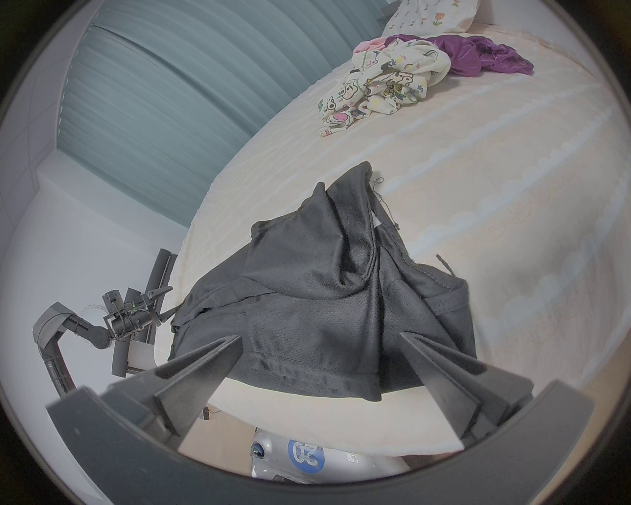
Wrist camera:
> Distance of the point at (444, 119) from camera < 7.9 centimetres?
no
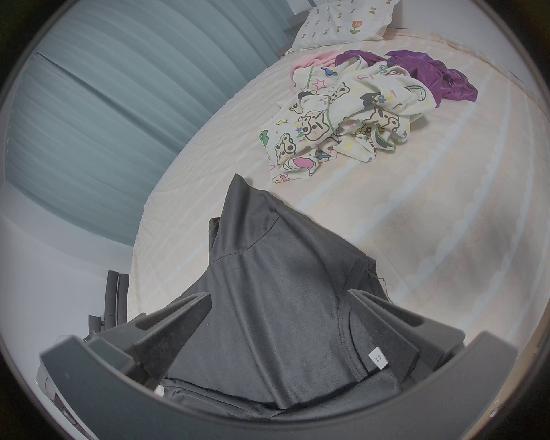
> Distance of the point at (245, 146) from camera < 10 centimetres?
no
